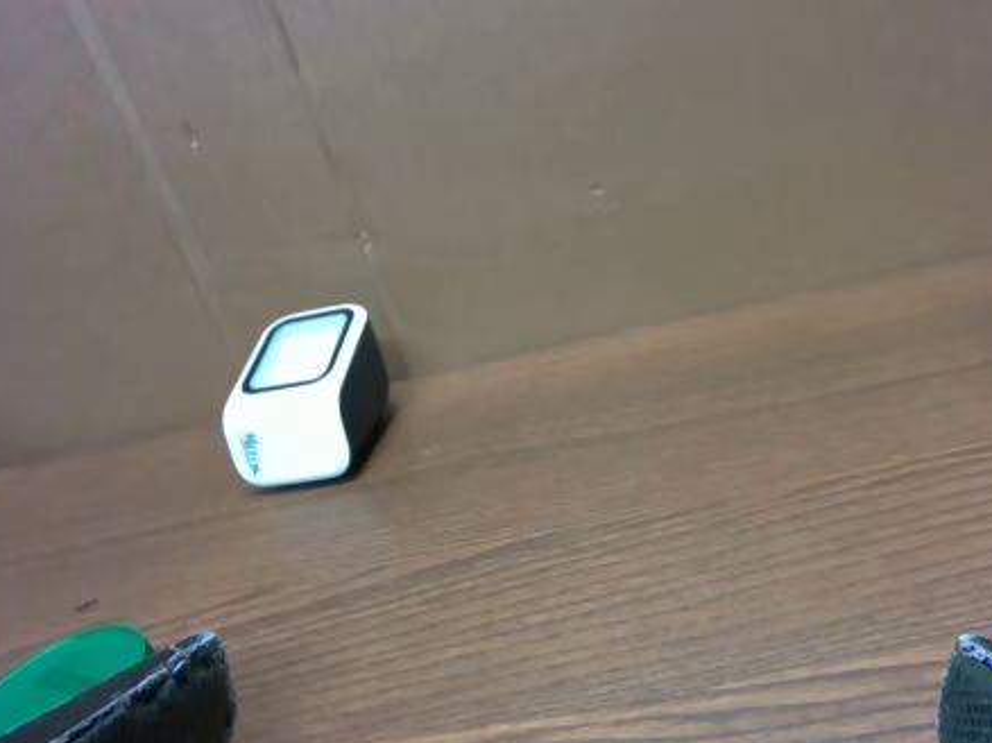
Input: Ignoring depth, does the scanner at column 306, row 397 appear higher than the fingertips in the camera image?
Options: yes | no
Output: yes
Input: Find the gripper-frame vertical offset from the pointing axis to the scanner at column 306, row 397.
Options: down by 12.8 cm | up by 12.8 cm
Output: down by 12.8 cm
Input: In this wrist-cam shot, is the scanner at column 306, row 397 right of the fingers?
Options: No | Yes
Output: No
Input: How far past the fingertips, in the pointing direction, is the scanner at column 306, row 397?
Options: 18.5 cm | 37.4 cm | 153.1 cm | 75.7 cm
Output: 37.4 cm
